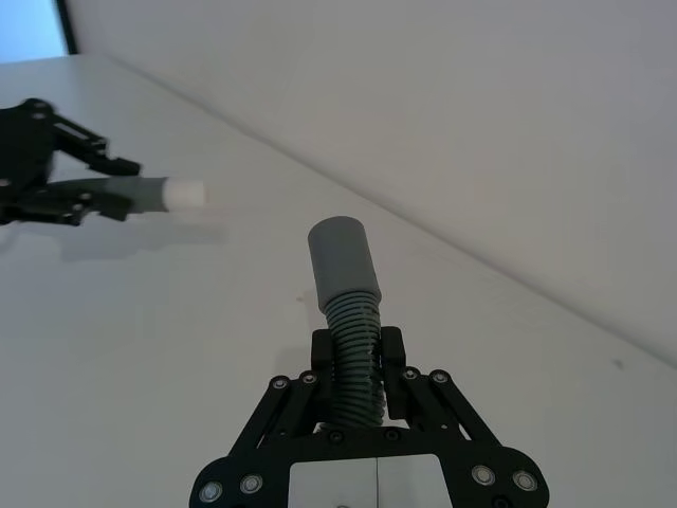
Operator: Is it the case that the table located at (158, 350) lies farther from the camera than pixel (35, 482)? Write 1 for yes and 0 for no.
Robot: 1
